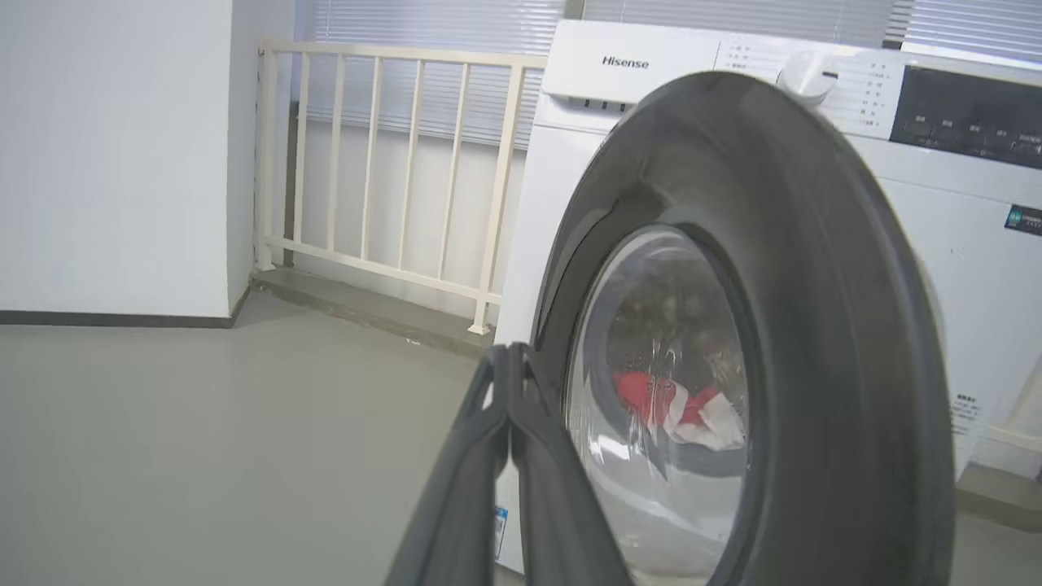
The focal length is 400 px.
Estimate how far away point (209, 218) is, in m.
1.202
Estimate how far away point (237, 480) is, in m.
0.730
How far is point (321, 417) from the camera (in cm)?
94.8
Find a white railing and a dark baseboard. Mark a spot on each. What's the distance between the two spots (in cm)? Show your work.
White railing: at (425, 55), depth ≈ 114.7 cm
Dark baseboard: at (139, 320), depth ≈ 121.9 cm
Gap in the image plane ≈ 121.9 cm
Depth gap = 121.9 − 114.7 = 7.2 cm
Straight-line distance = √(gap in the image plane² + depth gap²) = √(121.9² + 7.2²) = 122.1 cm
